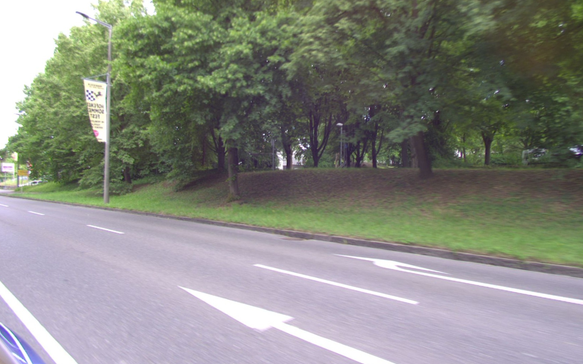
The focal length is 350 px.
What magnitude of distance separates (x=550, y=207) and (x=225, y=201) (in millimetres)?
13669

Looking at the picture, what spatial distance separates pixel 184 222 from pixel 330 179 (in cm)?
716

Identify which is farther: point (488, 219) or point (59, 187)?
point (59, 187)

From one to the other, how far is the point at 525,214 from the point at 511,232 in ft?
6.63

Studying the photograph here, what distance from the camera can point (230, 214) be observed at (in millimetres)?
14145

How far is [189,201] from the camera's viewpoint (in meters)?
20.4

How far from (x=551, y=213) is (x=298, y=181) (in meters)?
11.5

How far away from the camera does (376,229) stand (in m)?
9.54

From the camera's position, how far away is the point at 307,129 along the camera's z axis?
16.9 m

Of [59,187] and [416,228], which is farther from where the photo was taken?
[59,187]

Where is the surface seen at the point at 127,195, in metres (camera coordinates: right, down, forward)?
(-12.71, 1.01, 27.81)

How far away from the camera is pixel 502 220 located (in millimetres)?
9715

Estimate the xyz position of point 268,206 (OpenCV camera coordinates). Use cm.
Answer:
(-99, 102, 1549)

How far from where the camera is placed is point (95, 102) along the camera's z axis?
22176mm

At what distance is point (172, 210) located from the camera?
16689 mm

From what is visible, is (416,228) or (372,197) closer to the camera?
(416,228)

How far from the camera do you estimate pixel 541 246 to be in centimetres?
693

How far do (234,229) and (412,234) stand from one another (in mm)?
5910

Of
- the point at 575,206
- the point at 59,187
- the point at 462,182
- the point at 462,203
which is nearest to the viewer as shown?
the point at 575,206

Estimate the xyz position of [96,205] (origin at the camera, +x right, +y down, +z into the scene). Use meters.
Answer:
(-12.60, 1.45, 23.26)

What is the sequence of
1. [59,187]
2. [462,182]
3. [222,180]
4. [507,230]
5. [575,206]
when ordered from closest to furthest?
[507,230] < [575,206] < [462,182] < [222,180] < [59,187]

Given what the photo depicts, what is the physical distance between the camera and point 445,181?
43.6 ft

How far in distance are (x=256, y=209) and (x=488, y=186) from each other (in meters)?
9.10
